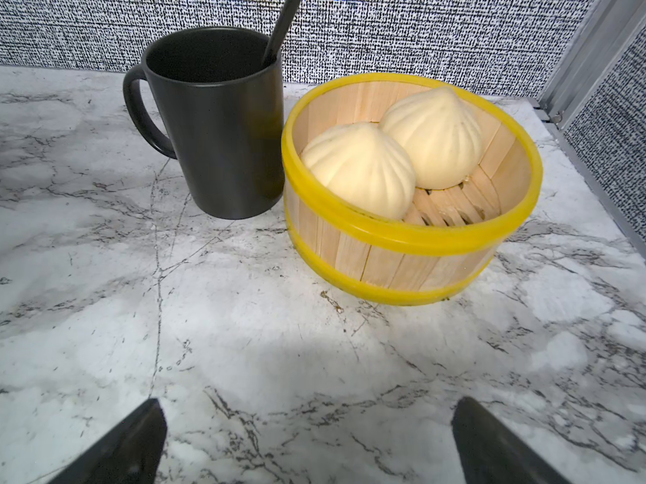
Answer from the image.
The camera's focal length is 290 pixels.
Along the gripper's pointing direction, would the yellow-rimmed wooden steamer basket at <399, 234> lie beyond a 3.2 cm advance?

Yes

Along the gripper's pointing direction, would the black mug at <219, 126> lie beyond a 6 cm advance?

Yes

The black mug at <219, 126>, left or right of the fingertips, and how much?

0.05 m to the left

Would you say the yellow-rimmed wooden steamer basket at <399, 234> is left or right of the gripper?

Right

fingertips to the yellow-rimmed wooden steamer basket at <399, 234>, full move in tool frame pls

0.04 m to the right, 0.03 m up, 0.07 m forward

